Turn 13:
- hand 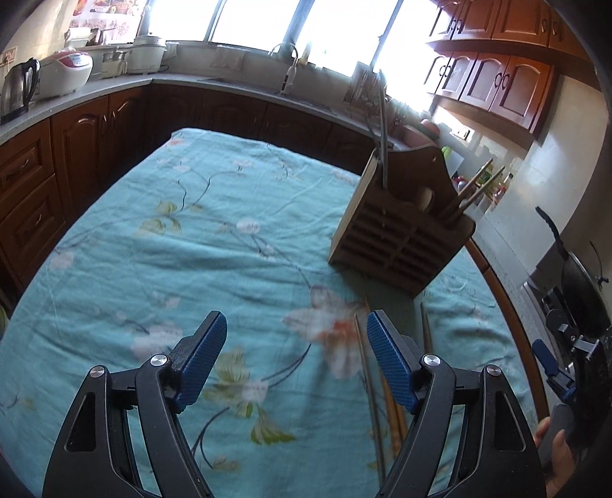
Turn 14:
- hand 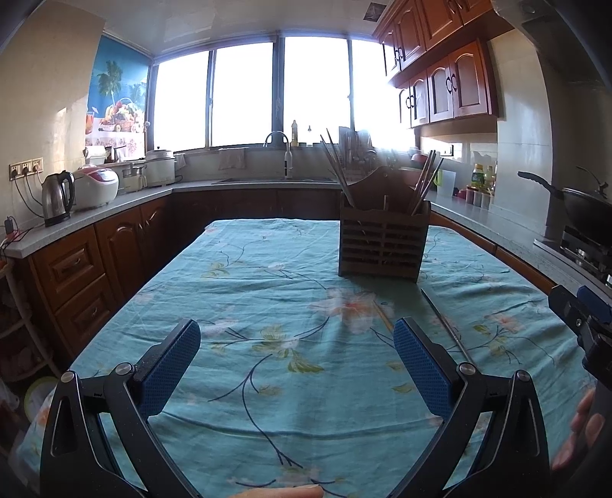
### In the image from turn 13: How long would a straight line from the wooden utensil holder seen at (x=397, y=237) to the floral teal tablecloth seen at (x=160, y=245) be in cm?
I get 26.5 centimetres.

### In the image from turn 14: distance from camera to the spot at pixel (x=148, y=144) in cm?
Around 189.0 centimetres.

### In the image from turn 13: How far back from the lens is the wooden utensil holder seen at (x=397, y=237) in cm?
It's roughly 25.3 centimetres from the lens.

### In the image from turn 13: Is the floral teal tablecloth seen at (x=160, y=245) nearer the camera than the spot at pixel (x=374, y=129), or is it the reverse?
It's the floral teal tablecloth seen at (x=160, y=245).

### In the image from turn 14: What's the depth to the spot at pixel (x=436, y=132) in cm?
The camera is 142.9 centimetres from the spot at pixel (x=436, y=132).

